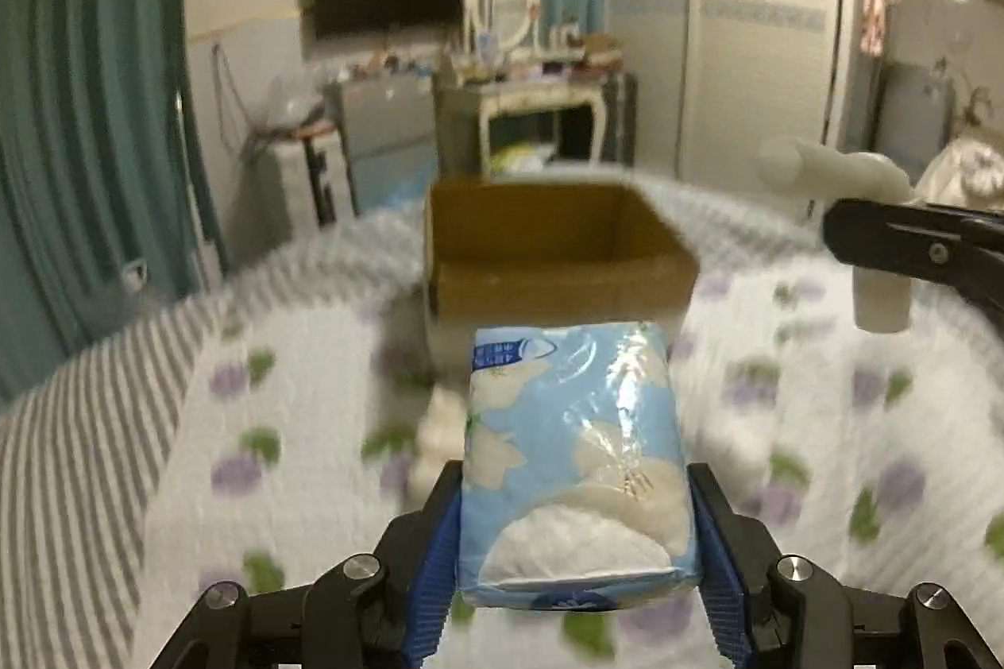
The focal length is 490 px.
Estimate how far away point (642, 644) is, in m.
0.229
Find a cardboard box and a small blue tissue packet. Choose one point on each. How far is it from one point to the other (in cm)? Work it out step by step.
Cardboard box: pixel (510, 251), depth ~ 51.9 cm
Small blue tissue packet: pixel (577, 509), depth ~ 9.3 cm
Gap across the image ~ 15.3 cm
Depth gap = 51.9 - 9.3 = 42.6 cm
Distance = sqrt(gap across the image**2 + depth gap**2) = sqrt(15.3**2 + 42.6**2) = 45.3 cm
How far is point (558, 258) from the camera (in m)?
0.542
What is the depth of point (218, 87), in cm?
134.5
